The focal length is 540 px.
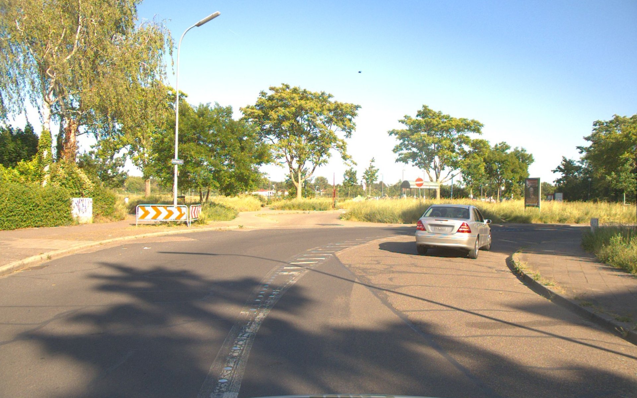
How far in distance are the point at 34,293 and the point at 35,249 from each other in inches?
256

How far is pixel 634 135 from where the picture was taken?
52732 millimetres

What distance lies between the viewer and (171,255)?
13677 mm

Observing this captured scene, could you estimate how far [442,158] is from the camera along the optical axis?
64.7 m

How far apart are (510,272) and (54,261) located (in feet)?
35.0

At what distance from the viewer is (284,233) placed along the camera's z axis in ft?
69.2

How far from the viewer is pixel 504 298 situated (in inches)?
349

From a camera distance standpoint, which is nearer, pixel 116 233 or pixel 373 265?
pixel 373 265

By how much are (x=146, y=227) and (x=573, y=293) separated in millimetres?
17841

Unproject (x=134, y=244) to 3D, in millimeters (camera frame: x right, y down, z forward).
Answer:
(-5886, 1437, 16690)

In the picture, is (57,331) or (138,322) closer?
(57,331)

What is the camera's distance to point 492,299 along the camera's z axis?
27.9 feet

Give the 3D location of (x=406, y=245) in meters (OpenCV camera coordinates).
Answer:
(2.64, 1.53, 17.17)

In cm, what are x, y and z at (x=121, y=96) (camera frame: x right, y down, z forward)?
(-880, -412, 2335)

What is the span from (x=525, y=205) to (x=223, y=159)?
2149 centimetres

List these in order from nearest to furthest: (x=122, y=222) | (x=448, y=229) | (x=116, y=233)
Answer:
(x=448, y=229), (x=116, y=233), (x=122, y=222)

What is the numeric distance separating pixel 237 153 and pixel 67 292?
22.2m

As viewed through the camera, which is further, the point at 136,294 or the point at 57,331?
the point at 136,294

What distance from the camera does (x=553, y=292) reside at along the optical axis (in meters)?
9.38

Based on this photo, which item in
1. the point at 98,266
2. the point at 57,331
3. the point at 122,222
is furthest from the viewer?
the point at 122,222

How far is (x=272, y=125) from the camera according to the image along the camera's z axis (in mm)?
55797

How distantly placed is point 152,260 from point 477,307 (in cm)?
775

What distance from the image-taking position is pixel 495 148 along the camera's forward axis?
2741 inches
